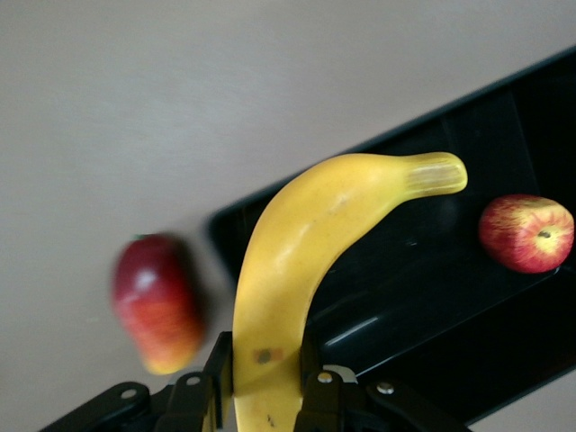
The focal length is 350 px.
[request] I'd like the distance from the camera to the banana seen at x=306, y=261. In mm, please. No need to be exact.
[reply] 140
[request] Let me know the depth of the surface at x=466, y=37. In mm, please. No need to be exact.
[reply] 322
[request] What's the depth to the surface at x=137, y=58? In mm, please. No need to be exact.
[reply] 285
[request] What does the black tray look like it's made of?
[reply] It looks like it's made of smooth, slightly shiny plastic.
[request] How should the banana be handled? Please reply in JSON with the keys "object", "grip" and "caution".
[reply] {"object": "banana", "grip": "hold it gently across its narrow width", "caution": "avoid squeezing hard, in case it bruises or slips"}
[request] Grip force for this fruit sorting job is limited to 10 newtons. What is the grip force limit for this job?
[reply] The grip force limit is 10 newtons.
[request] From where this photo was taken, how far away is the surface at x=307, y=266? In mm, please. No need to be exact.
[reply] 140
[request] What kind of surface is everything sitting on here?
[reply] Things are resting on a plain, light grey surface, perhaps a tabletop.
